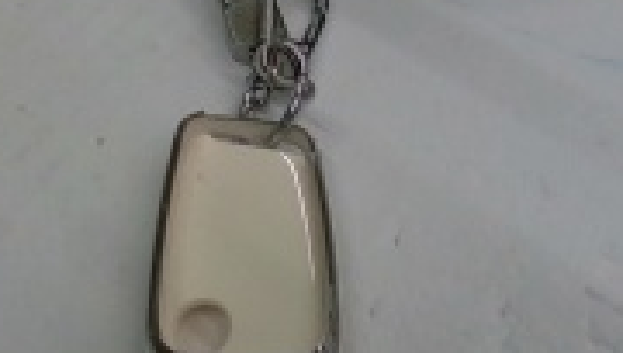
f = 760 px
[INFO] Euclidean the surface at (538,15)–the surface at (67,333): 156mm
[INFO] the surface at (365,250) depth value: 180mm
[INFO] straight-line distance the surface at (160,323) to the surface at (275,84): 75mm
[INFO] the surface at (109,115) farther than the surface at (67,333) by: 36mm
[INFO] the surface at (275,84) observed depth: 202mm
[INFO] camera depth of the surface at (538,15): 223mm
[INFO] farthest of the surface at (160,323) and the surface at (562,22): the surface at (562,22)
